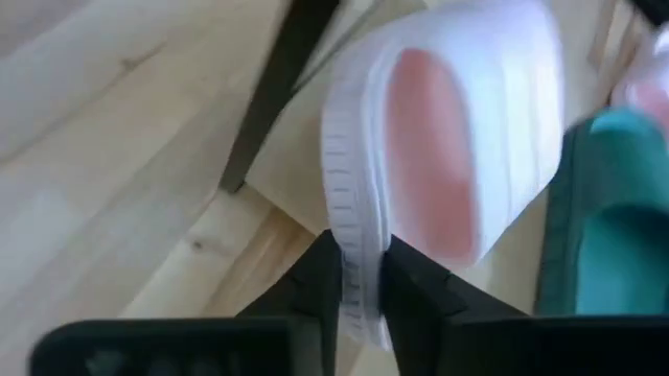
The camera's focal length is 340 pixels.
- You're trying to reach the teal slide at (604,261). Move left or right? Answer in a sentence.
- Relative to the end effector, the teal slide at (604,261) falls on the right.
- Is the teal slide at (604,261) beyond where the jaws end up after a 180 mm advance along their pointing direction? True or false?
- False
